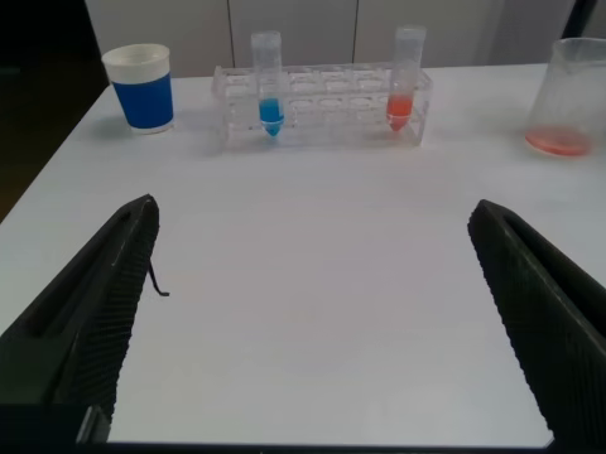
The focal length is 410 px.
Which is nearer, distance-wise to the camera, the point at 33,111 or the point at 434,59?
the point at 434,59

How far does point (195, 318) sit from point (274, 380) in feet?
0.251

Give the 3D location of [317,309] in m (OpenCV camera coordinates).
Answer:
(0.010, 0.061, 0.305)

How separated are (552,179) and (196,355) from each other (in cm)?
38.9

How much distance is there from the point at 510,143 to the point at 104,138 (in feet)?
1.610

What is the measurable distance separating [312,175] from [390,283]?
157 millimetres

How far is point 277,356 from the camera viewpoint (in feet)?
0.901

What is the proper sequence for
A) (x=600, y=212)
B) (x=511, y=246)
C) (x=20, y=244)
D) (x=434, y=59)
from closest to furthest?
(x=511, y=246) → (x=20, y=244) → (x=600, y=212) → (x=434, y=59)

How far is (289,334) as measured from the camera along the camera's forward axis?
288 millimetres

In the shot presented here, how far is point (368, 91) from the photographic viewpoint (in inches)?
17.94

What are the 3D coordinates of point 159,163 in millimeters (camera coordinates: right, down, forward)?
(-163, -72, 452)

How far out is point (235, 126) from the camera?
1.523 ft

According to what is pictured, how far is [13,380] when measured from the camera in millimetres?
62

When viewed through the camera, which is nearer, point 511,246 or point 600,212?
point 511,246

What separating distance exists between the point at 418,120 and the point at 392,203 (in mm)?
131

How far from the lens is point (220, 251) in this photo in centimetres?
34.8

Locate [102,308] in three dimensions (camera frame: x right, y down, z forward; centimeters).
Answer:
(-4.0, 1.6, 7.9)

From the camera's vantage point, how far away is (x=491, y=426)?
244 mm

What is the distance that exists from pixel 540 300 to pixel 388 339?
21.1 centimetres

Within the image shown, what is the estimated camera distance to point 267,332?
11.35 inches

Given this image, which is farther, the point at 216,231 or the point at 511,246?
the point at 216,231

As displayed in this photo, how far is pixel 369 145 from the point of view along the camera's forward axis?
1.572ft

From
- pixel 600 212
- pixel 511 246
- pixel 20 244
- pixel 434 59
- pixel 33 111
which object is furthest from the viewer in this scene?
pixel 33 111
